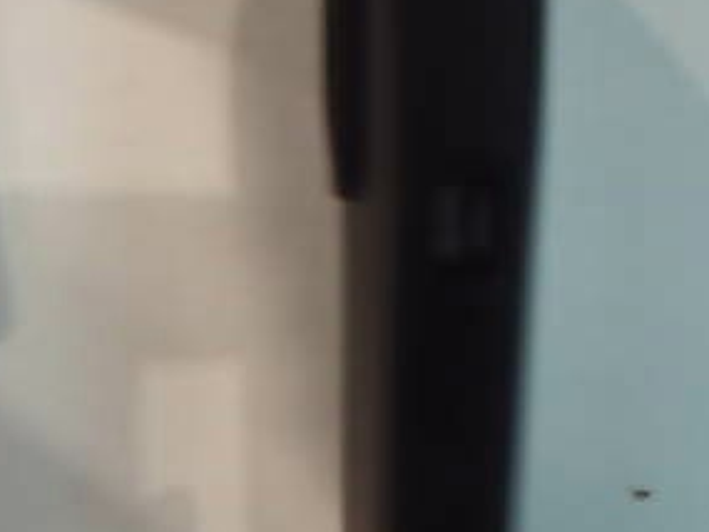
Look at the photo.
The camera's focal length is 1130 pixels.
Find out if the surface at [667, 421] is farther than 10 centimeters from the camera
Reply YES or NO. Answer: YES.
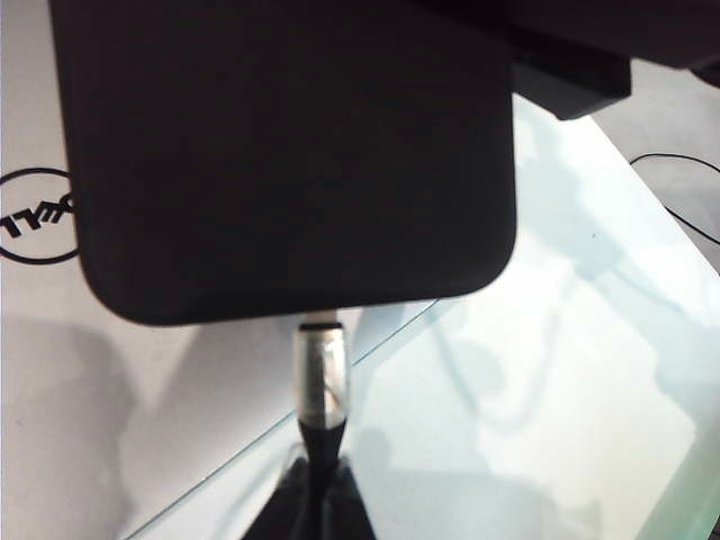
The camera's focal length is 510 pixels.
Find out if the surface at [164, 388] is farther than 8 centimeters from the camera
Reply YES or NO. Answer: YES.
